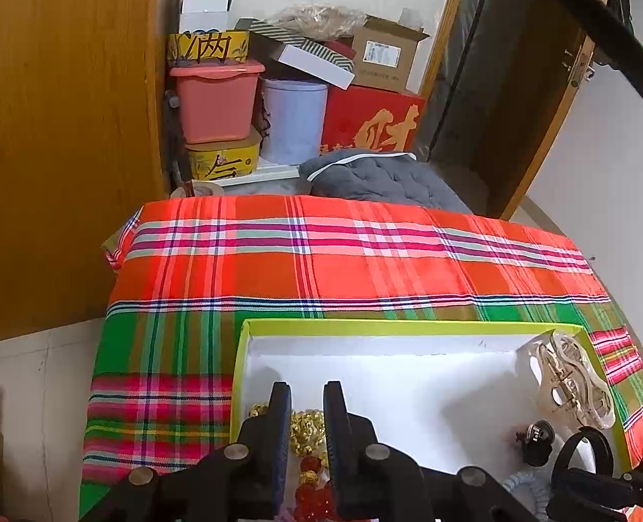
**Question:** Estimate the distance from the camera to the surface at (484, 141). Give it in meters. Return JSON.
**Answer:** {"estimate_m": 1.726}

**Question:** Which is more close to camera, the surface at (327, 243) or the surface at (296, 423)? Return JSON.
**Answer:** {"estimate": "surface at (296, 423)"}

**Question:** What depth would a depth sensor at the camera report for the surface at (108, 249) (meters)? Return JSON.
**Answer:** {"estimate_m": 0.282}

